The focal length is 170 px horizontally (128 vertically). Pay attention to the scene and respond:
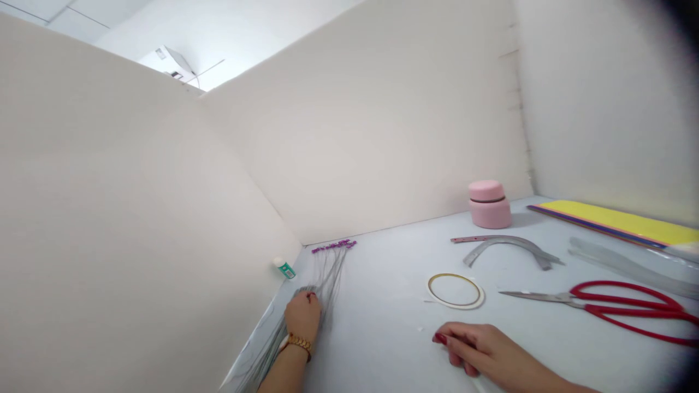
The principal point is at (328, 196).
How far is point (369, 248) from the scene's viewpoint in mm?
542

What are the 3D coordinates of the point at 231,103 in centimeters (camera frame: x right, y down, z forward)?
(-27.3, -34.8, 47.8)

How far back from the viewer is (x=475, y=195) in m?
0.45

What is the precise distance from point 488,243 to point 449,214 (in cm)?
19.6

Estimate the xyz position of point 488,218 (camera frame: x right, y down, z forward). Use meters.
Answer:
(0.430, 0.076, 0.455)

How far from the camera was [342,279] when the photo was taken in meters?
0.46

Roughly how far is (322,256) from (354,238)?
5.46 inches

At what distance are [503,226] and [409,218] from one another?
0.23 m

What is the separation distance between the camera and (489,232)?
0.45m

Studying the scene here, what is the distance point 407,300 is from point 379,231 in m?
0.30

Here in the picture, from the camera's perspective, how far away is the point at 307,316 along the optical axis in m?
0.33

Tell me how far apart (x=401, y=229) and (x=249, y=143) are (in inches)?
24.10

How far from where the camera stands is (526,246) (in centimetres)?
37.4

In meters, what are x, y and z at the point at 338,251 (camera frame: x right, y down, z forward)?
(0.032, 0.250, 0.581)

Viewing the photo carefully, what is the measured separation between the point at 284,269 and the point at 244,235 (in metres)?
0.18

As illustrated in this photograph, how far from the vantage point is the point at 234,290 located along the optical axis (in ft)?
1.66

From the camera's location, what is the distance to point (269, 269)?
0.51m

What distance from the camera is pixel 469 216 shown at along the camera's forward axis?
549 millimetres
